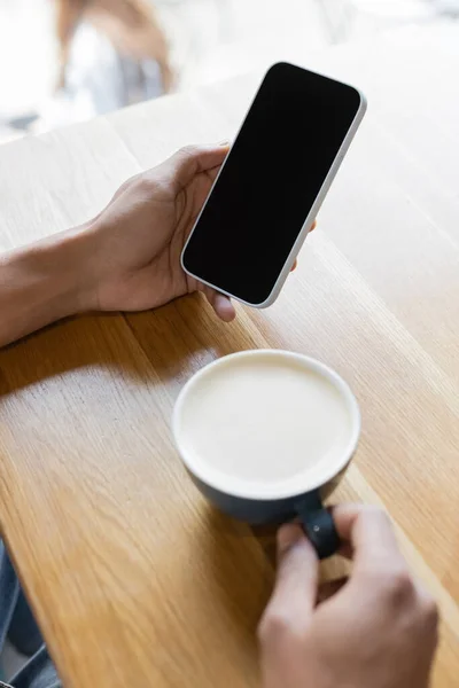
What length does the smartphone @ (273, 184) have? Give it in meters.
About 0.145 meters
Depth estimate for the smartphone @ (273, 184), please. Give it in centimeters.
About 66.0 centimeters
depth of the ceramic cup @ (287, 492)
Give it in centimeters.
About 52.5 centimeters
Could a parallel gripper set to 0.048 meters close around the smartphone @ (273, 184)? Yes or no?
No
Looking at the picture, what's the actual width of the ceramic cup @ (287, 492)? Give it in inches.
About 4.4 inches
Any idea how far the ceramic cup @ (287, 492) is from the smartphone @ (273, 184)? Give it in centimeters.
About 21.7 centimeters
